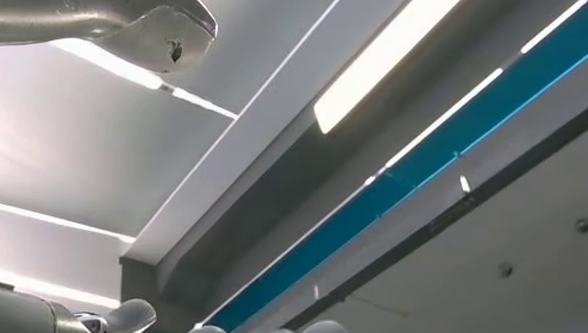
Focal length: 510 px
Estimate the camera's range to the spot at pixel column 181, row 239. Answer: About 7.7 ft.
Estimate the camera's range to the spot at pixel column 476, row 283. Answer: About 6.0 ft.
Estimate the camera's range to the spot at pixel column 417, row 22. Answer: About 5.4 ft.
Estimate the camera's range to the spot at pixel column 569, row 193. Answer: About 5.8 ft.
